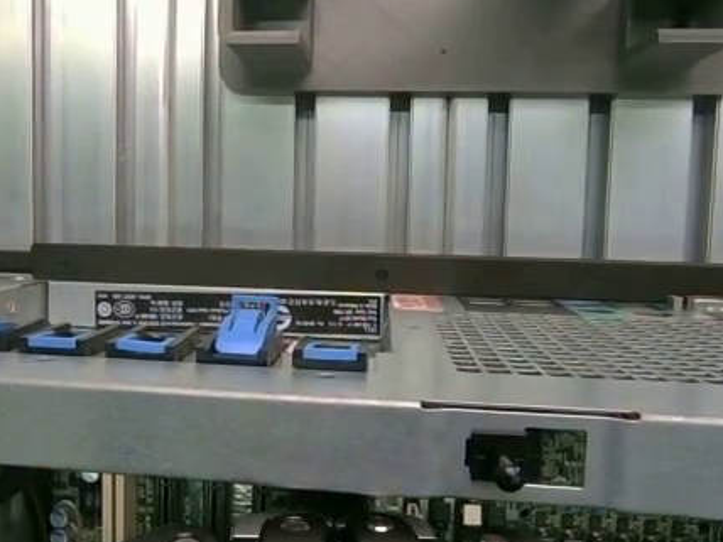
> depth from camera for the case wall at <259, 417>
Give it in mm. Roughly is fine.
117
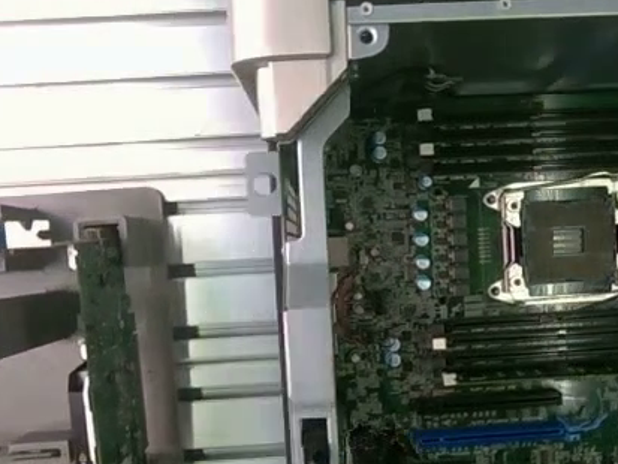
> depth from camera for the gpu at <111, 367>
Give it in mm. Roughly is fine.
320
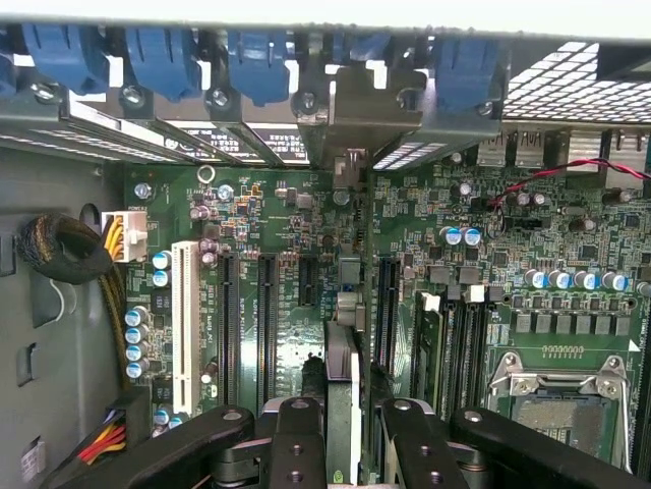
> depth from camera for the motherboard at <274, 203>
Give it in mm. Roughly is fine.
204
